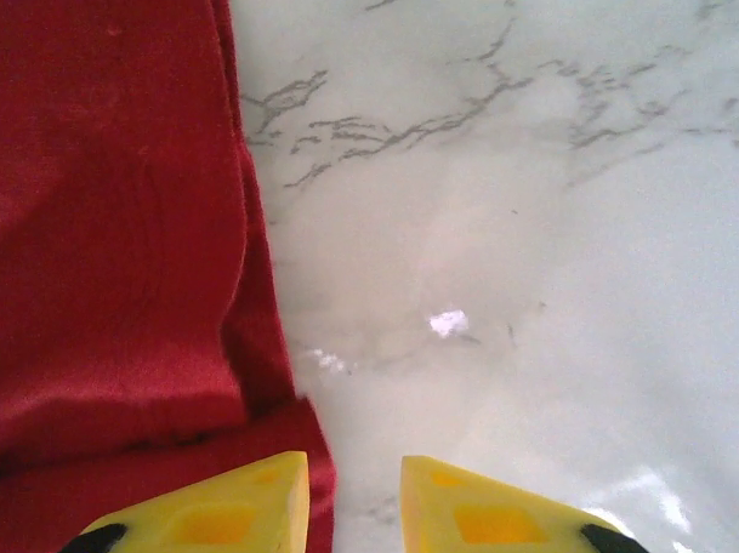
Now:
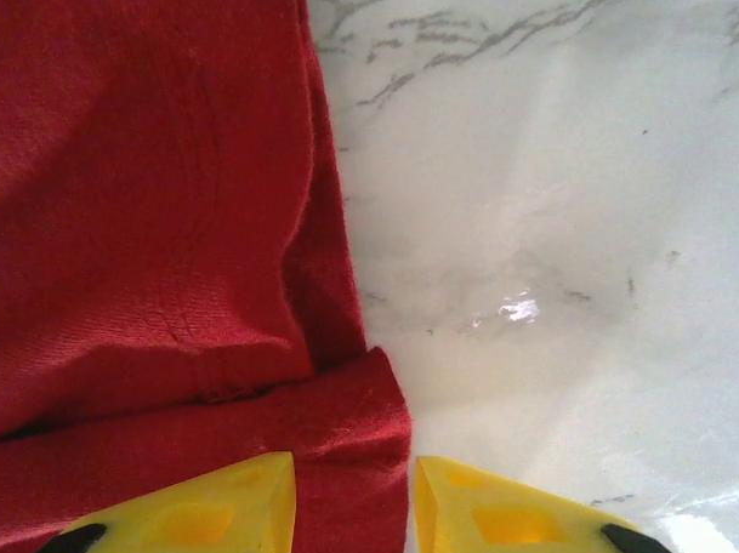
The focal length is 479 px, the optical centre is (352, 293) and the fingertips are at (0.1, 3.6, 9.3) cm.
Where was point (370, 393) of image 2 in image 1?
[298, 437]
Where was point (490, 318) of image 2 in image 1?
[399, 359]
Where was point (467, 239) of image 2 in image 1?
[378, 295]
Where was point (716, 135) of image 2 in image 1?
[567, 215]
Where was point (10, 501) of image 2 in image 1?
out of view
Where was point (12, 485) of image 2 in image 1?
out of view
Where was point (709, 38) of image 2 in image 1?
[557, 144]
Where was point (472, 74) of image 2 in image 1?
[378, 165]
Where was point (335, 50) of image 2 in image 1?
[264, 143]
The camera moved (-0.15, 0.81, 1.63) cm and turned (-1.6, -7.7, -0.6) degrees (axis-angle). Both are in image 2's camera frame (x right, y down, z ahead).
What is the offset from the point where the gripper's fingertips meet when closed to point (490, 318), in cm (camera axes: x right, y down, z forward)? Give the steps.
Same point in image 1: (399, 359)
Lens distortion: small
With the camera's turn undone = (399, 359) rotated by (1.6, 7.7, 0.6) degrees = (464, 348)
Shift in y = 348 - 318 = 30 px
Pixels from centre = 348 - 293 = 55 px
Depth = (focal length * move down - pixels from centre * move ahead) / shift = (479 * 0.81 - 55 * 1.63) / 30 = (387.99 - 89.65) / 30 = 298.34 / 30 = 9.9 cm
Right of the camera = (x - centre x) * depth / focal length = (490 - 352) * 9.9 / 479 = 2.9 cm
Down from the camera = (y - centre y) * depth / focal length = (318 - 293) * 9.9 / 479 = 0.5 cm
From the fingertips = (right, down, depth) - fingertips = (2.9, 0.5, 9.9) - (0.1, 3.6, 9.3) = (2.8, -3.1, 0.6) cm
Between the fingers? no
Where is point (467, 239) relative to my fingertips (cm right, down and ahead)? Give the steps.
Same point in image 1: (378, 295)
Lens distortion: small
With the camera's turn undone = (378, 295) rotated by (1.6, 7.7, 0.6) degrees = (444, 282)
Shift in y = 282 - 239 = 43 px
Pixels from centre = 282 - 293 = -11 px
Depth = (focal length * move down - pixels from centre * move ahead) / shift = (479 * 0.81 - (-11) * 1.63) / 43 = (387.99 - (-17.93)) / 43 = 405.92 / 43 = 9.4 cm
Right of the camera = (x - centre x) * depth / focal length = (467 - 352) * 9.4 / 479 = 2.3 cm
Down from the camera = (y - centre y) * depth / focal length = (239 - 293) * 9.4 / 479 = -1.1 cm
From the fingertips = (right, down, depth) - fingertips = (2.3, -1.1, 9.4) - (0.1, 3.6, 9.3) = (2.2, -4.7, 0.1) cm
Between the fingers? no
